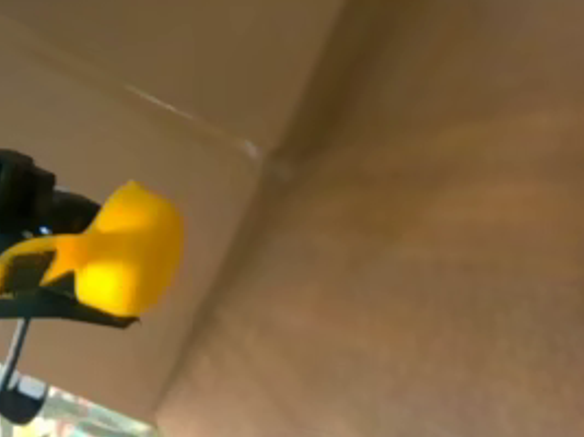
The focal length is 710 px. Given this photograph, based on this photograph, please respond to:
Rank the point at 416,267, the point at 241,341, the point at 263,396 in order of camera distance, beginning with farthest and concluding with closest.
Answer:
1. the point at 241,341
2. the point at 263,396
3. the point at 416,267

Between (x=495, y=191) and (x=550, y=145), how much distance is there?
1.70 inches

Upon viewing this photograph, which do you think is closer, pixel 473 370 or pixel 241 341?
pixel 473 370

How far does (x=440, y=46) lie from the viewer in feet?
2.02

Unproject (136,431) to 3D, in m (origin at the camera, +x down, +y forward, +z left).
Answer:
(0.304, 0.987, 0.221)

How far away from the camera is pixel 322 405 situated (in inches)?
19.62

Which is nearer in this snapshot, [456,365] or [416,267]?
[456,365]

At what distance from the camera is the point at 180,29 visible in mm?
983

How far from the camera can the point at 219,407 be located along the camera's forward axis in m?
0.71

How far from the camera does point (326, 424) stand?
1.577 ft

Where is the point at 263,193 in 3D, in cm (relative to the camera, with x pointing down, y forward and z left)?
(-3.3, 95.1, 3.9)

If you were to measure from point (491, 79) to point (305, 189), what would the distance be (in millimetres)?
314

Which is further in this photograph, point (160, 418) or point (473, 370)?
point (160, 418)

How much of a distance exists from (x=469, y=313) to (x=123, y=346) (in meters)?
0.67

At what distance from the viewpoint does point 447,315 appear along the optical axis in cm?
40.8

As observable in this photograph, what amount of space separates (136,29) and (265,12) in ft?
0.60

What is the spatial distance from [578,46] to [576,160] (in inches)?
3.40

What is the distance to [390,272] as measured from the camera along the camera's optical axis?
0.50 meters

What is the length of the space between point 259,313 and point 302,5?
1.643 feet

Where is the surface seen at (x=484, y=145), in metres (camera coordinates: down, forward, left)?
(-0.046, 0.464, -0.123)

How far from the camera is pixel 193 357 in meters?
0.89

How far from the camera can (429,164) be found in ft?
1.71

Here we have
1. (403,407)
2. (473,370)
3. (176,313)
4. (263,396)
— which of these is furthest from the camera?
(176,313)
